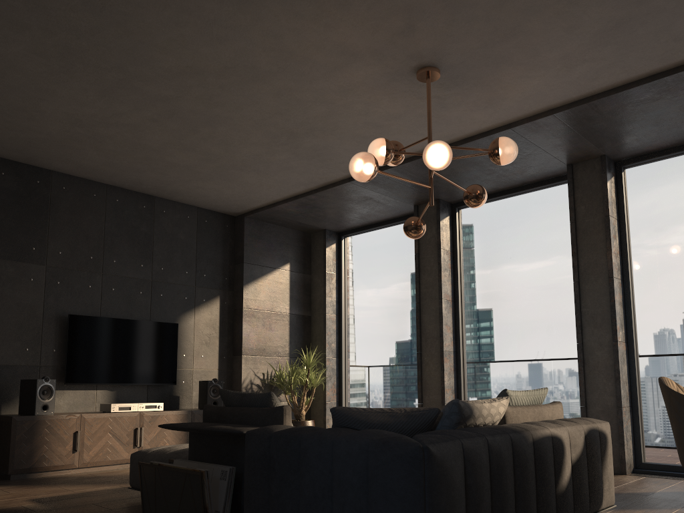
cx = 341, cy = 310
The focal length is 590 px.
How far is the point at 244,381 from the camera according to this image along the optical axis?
745cm

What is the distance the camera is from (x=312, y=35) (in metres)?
3.83

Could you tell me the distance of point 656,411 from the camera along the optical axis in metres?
5.44

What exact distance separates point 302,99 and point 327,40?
82cm

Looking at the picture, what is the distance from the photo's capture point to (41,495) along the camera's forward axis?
173 inches

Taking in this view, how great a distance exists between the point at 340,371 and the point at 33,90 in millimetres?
5046

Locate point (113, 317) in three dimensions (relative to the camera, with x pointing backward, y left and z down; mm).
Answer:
(-6488, 2509, 77)

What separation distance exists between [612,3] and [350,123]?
2.23 m

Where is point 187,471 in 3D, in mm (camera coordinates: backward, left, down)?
(-3156, 827, 863)

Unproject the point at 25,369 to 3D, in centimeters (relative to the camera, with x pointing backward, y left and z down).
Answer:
(-579, 311, 57)

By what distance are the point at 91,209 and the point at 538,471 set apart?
17.9 feet

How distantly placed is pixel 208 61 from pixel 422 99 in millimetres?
1671

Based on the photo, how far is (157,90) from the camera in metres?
4.53

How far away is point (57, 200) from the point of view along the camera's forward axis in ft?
20.2

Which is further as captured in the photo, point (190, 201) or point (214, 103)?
point (190, 201)

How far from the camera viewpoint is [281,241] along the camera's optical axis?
8.11 meters

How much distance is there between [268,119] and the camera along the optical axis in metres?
5.03

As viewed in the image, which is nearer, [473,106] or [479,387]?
[473,106]

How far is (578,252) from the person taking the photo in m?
5.81

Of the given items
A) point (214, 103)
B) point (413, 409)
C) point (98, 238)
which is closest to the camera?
point (413, 409)

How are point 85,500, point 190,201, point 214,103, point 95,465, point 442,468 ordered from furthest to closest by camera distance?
point 190,201, point 95,465, point 214,103, point 85,500, point 442,468

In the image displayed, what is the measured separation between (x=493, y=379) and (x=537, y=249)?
1.51 metres

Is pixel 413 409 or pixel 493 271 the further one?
pixel 493 271
